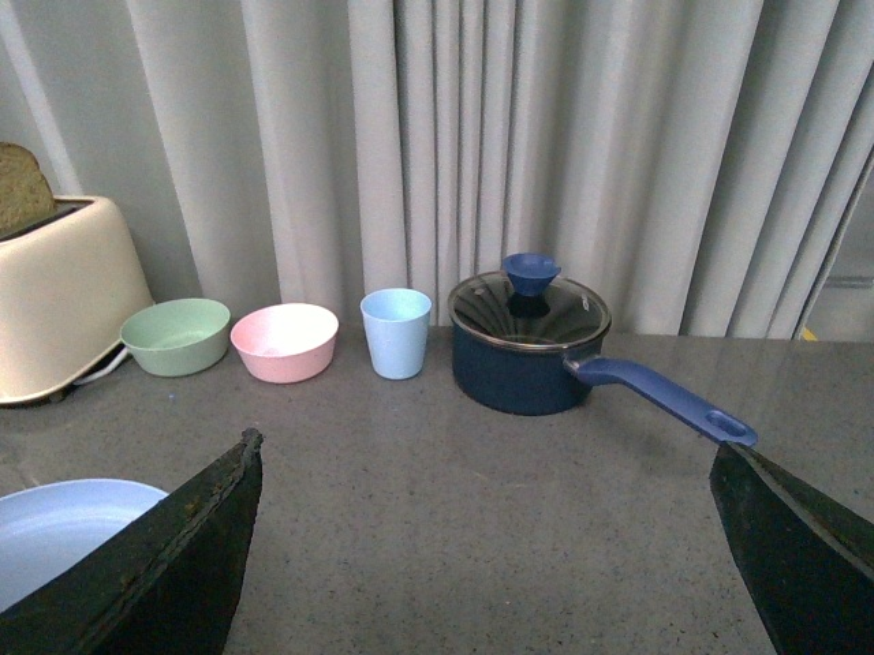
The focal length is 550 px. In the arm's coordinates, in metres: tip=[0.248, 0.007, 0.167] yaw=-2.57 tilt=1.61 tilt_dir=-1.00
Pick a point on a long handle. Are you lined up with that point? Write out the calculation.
Long handle: at (668, 399)
Going straight down, the gripper lands: below the picture
Error right in the picture ≈ 0.162 m
Error up in the picture ≈ 0.263 m
Picture right, in the arm's axes = (cos(yaw), sin(yaw)) = (cos(-2.57), sin(-2.57)) = (-0.841, -0.541)
Picture up, in the arm's axes = (-sin(yaw), cos(yaw)) = (0.541, -0.841)
Move = error right × picture right + error up × picture up = 0.162 × (-0.841, -0.541) + 0.263 × (0.541, -0.841) = (0.006, -0.309) m
Goal = tip + move = (0.248, 0.007) + (0.006, -0.309) = (0.254, -0.302) m
Distance to move = √(0.006² + (-0.309)²) = 0.309 m
Lined up (within 0.02 m)? 0.309 ≥ 0.02, so no
